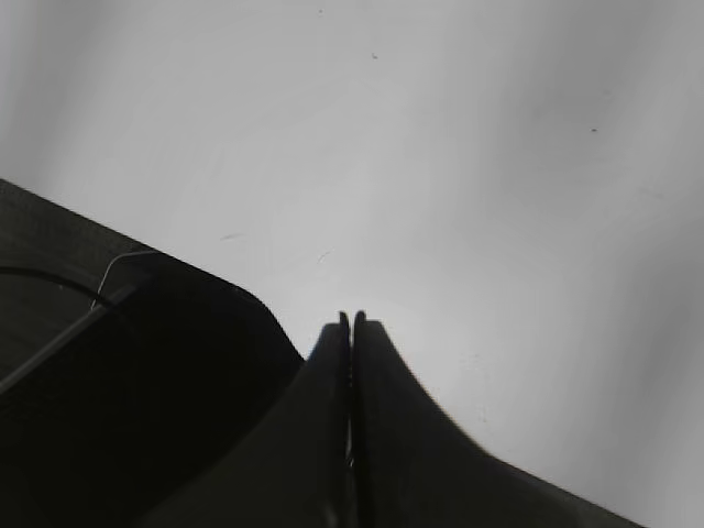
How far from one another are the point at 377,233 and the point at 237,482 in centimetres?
23.1

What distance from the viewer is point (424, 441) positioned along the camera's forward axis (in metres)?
0.07

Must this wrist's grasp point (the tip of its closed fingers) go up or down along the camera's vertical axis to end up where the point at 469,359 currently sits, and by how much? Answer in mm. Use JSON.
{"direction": "down", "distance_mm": 35}

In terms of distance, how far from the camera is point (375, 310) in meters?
0.29

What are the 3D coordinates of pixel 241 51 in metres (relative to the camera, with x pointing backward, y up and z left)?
(-0.302, 0.107, 0.063)

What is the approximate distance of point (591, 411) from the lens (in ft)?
0.90

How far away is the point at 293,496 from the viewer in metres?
0.06

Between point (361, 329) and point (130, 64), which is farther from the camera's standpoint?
point (130, 64)

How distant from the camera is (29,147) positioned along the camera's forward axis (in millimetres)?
321

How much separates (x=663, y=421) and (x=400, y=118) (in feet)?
0.67

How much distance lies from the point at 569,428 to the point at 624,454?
1.13 inches

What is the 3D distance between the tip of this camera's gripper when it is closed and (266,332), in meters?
0.18

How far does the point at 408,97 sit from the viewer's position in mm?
288

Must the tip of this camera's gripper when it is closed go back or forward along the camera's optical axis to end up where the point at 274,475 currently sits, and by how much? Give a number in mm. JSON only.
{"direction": "back", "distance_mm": 55}

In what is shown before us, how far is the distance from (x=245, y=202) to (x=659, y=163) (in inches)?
8.47

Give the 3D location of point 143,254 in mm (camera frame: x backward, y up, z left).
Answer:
(-309, -6, 120)

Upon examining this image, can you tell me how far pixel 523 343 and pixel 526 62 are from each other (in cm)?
14.5

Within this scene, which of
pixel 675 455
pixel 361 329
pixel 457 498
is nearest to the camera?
pixel 457 498

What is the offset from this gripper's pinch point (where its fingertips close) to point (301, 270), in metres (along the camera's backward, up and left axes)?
(-0.176, 0.011, 0.028)

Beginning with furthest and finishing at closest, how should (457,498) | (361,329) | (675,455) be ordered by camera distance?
(675,455) > (361,329) > (457,498)

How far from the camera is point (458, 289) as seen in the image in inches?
11.22

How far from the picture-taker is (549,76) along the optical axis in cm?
27.8

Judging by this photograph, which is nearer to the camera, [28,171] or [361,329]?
[361,329]

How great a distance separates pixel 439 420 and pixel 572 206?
0.737ft

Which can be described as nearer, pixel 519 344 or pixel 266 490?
pixel 266 490

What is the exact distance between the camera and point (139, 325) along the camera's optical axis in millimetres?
310

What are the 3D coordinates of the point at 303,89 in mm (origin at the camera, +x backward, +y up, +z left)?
(-297, 85, 28)
